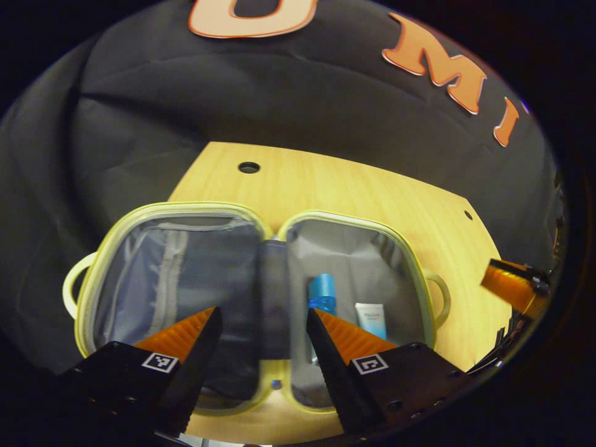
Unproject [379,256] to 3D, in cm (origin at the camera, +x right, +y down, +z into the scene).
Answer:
(14.7, 6.4, 33.3)

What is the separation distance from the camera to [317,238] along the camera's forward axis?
0.33m

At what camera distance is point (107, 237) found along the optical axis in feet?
0.55

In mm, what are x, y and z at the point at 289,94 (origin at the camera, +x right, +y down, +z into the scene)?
(-5, -350, 383)

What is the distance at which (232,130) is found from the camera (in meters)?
0.47

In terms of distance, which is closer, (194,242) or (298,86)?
(194,242)

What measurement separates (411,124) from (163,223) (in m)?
0.65

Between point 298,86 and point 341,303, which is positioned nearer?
point 341,303

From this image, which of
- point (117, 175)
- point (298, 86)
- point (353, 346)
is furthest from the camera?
point (117, 175)

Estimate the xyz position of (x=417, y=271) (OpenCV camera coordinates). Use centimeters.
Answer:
(18.5, 8.0, 25.6)

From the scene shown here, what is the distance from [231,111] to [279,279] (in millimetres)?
468

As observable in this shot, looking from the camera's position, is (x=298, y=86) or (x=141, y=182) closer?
(x=298, y=86)

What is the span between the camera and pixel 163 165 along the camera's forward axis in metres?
0.51

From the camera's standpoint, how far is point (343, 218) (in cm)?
31.2

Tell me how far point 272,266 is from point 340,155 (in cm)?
49.4

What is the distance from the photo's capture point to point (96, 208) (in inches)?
16.78

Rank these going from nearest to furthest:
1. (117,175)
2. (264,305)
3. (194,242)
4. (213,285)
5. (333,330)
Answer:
(333,330) < (264,305) < (213,285) < (194,242) < (117,175)

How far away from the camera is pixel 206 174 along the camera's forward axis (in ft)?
1.41

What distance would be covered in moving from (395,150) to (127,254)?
0.71 meters

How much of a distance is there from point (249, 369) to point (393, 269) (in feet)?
0.91

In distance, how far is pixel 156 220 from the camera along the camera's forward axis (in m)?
0.23

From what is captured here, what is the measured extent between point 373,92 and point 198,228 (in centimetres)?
51.8

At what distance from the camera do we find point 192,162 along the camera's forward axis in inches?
22.15
